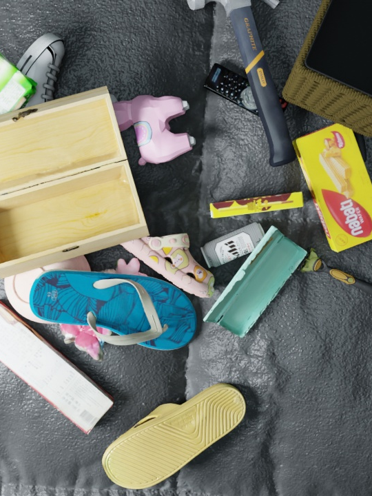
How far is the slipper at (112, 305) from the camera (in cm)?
102.1
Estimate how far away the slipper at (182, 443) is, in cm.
108.3
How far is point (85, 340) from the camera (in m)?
1.060
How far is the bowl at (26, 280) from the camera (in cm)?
104.6
